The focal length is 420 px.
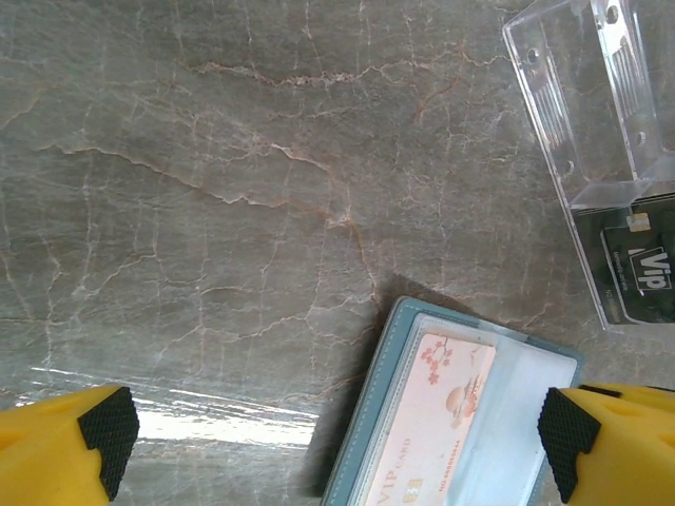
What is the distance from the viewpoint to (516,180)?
0.671ft

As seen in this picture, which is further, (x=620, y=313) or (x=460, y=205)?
(x=620, y=313)

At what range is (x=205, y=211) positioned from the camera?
141 mm

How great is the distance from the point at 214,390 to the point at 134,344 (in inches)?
1.35

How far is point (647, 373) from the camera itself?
0.978ft

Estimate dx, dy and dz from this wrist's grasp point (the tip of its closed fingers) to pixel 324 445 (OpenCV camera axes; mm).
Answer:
(-5, 49, 88)

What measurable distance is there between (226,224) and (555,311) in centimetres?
19.4

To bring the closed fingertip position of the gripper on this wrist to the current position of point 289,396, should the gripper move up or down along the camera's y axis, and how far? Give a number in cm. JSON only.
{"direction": "down", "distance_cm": 2.4}

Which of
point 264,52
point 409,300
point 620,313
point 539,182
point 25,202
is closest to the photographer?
point 25,202

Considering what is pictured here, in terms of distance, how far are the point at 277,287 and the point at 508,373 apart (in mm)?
135

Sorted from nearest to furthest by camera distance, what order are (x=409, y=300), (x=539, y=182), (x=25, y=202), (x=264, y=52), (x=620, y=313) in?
(x=25, y=202)
(x=264, y=52)
(x=409, y=300)
(x=539, y=182)
(x=620, y=313)

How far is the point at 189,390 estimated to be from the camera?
0.150m

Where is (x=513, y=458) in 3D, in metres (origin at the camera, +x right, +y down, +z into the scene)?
(0.100, 0.113, 0.229)

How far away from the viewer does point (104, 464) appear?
3.27 inches

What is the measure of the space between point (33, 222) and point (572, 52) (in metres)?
0.237

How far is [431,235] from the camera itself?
18.7 centimetres

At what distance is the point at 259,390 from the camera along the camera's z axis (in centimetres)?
16.3

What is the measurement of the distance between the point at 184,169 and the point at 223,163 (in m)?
0.013

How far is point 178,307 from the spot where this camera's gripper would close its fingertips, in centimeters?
7.5

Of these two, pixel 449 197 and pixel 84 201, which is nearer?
pixel 84 201

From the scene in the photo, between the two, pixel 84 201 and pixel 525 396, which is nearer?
pixel 84 201

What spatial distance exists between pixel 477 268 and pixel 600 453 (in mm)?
134

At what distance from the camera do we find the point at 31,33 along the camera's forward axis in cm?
11.3

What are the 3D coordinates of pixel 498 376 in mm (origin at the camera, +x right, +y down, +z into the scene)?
(85, 63, 211)

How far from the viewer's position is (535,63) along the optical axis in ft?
0.641

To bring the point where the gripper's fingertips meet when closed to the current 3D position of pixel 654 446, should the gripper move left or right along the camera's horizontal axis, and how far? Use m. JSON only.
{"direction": "right", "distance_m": 0.049}

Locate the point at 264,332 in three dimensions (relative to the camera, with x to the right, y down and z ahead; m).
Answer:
(-0.026, 0.030, 0.159)
